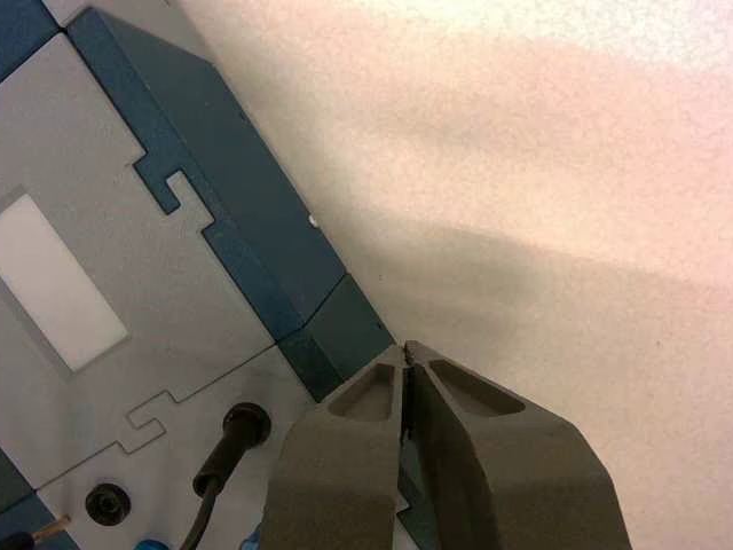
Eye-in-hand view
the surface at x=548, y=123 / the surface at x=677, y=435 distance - 5.9 inches
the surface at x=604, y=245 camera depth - 7.9 inches
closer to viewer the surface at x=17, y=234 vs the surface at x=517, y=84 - the surface at x=17, y=234
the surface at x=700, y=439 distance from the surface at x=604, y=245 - 3.9 inches
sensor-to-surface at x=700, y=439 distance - 8.4 inches
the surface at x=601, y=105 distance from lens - 7.5 inches
